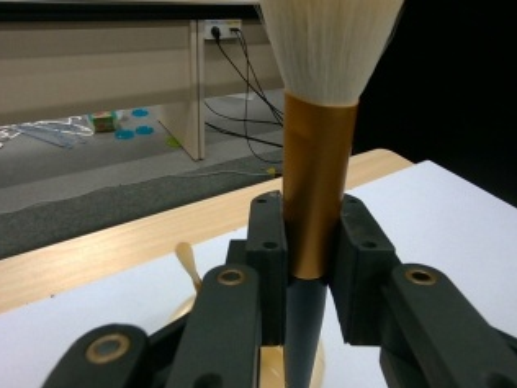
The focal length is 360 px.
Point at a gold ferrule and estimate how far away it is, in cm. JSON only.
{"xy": [319, 126], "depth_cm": 7.7}
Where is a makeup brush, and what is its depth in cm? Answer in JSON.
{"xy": [329, 35], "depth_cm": 6.5}
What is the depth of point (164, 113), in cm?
204.8
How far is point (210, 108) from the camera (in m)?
2.342
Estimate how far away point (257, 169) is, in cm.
181.5
